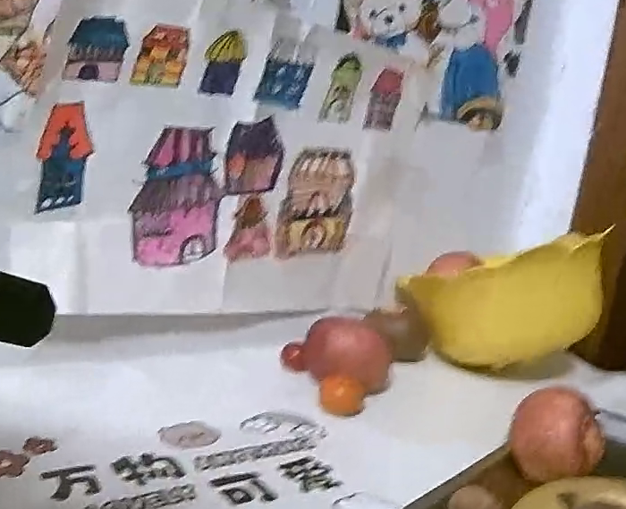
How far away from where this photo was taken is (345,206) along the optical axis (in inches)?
25.24

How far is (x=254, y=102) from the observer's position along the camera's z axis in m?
0.549

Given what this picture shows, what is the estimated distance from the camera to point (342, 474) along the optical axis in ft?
1.331

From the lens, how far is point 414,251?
2.340 feet

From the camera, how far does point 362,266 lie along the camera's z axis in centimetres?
67.1

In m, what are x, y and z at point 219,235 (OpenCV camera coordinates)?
(-0.079, -0.017, 0.563)

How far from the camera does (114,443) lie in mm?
398

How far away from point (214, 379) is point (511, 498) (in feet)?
0.812

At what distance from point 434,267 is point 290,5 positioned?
30.2 cm

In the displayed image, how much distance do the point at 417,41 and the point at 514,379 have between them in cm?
34.9

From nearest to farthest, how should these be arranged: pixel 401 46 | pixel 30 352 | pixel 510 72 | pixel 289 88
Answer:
1. pixel 30 352
2. pixel 289 88
3. pixel 401 46
4. pixel 510 72

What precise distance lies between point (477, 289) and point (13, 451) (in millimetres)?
393

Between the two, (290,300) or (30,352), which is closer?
(30,352)

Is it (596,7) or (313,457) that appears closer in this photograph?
(313,457)

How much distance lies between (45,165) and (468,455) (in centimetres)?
37.6

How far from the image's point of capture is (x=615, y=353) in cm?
76.7

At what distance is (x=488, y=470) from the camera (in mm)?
422

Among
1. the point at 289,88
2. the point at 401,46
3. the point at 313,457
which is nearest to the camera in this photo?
the point at 313,457

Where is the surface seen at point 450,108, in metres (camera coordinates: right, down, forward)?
(0.139, -0.157, 0.688)

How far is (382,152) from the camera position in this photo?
0.651m

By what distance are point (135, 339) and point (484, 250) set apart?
437mm

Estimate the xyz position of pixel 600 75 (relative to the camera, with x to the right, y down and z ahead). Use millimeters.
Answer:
(330, -227, 729)

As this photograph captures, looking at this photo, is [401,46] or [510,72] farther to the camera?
[510,72]
